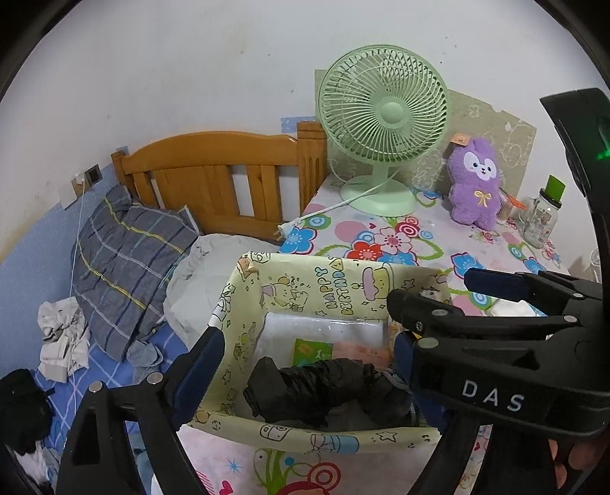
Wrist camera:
measured depth of the wooden slatted headboard located at x=221, y=171 (m)	0.655
pixel x=334, y=251 depth from viewpoint (m)	0.368
viewer distance to the grey plaid pillow located at x=126, y=259 (m)	0.590
pixel x=237, y=219 to pixel x=509, y=271 depth separation (m)	0.449
pixel x=139, y=176 minus pixel x=259, y=124 depth (m)	0.206
pixel x=275, y=444 z distance from camera (m)	0.103
